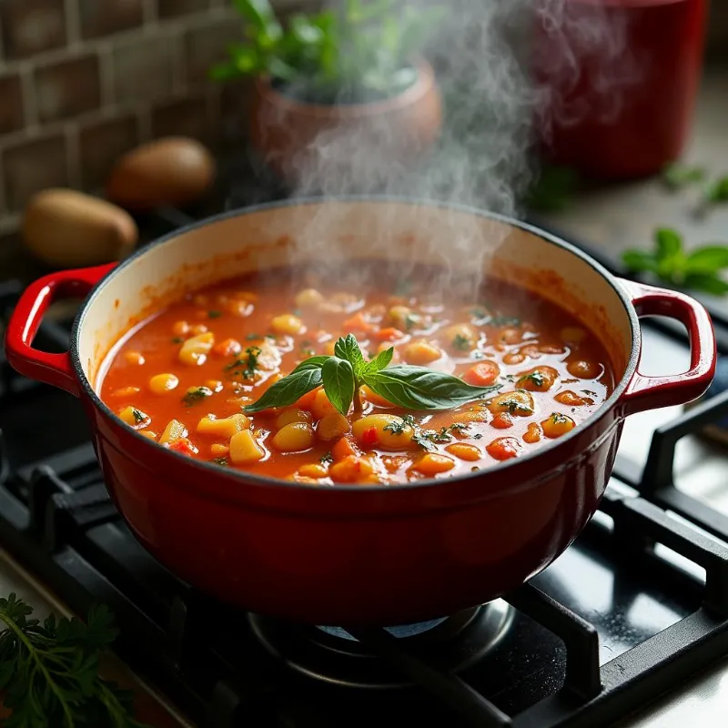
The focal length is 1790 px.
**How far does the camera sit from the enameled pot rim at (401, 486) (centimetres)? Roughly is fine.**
67 centimetres

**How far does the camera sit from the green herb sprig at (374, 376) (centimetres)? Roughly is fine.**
78 centimetres

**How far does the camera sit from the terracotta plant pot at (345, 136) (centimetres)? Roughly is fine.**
107 centimetres

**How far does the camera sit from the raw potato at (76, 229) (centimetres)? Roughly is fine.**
105 centimetres

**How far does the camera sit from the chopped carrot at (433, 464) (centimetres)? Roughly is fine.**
76 centimetres

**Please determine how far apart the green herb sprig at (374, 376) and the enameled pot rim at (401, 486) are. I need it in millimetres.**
114 millimetres

